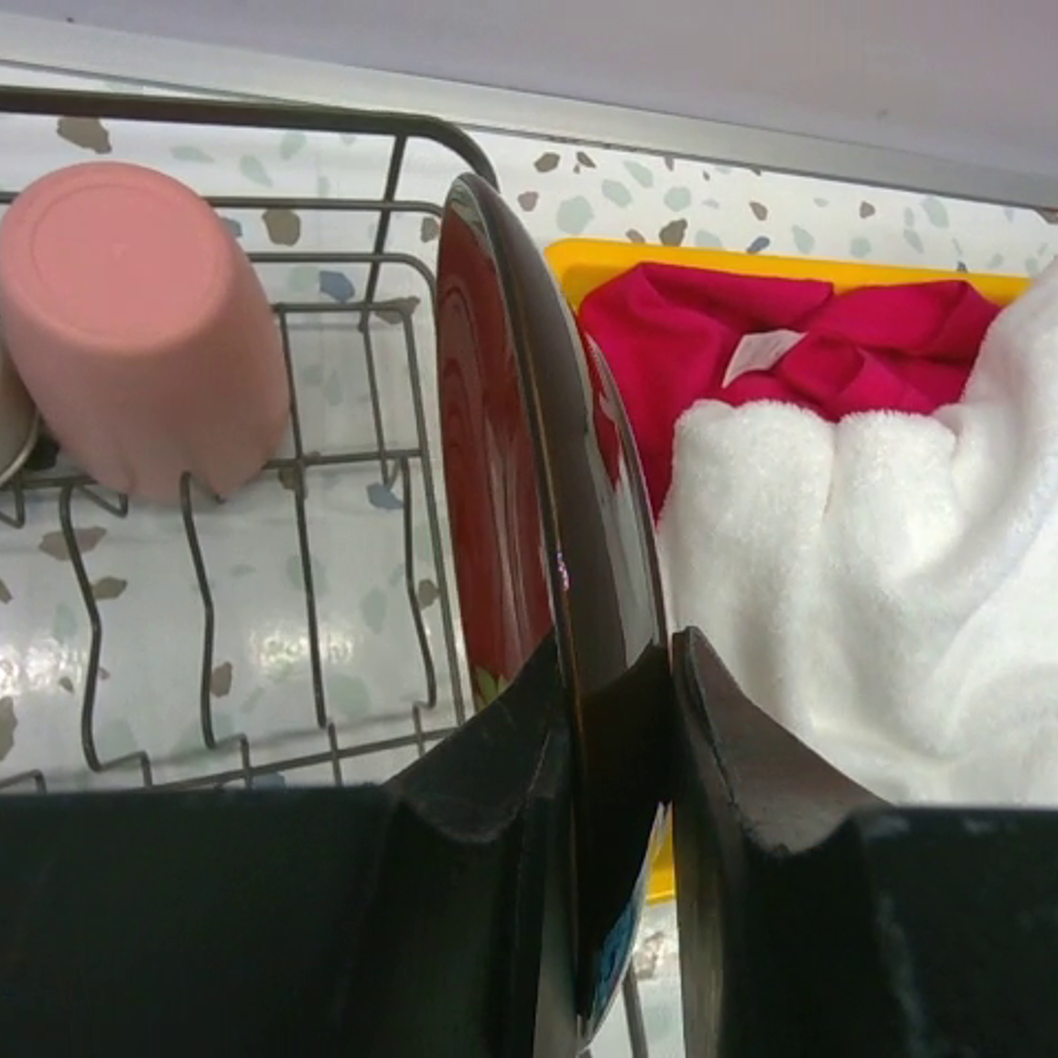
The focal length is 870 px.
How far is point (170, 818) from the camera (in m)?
0.033
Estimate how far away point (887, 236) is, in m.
0.468
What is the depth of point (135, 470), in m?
0.273
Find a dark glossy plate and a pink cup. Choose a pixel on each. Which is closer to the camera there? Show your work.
Dark glossy plate: at (567, 549), depth ≈ 10.6 cm
Pink cup: at (142, 336), depth ≈ 21.3 cm
Comparison: 10.6 < 21.3
Closer: dark glossy plate
